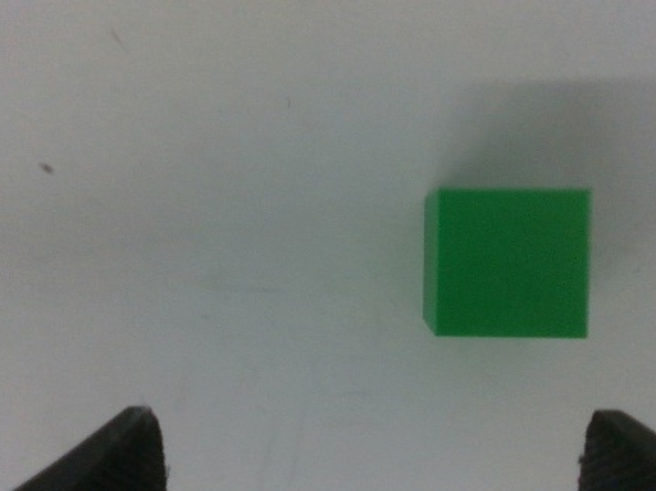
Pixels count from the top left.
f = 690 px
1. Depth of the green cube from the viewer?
0.225 m.
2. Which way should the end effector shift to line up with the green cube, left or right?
Right.
